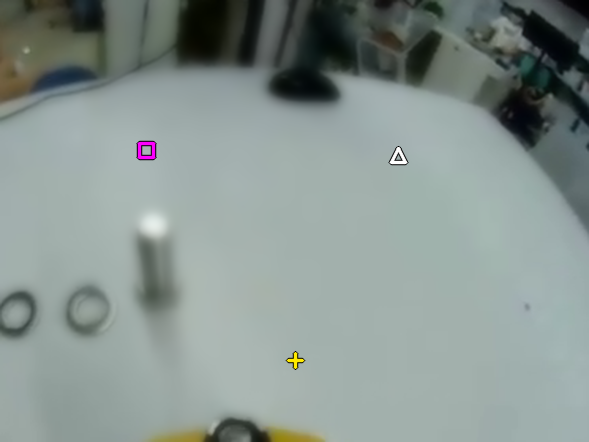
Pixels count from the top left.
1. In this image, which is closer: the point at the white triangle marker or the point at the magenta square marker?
The point at the magenta square marker.
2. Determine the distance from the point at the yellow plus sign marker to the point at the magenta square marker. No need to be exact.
239 mm.
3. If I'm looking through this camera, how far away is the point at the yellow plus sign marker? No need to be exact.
203 mm.
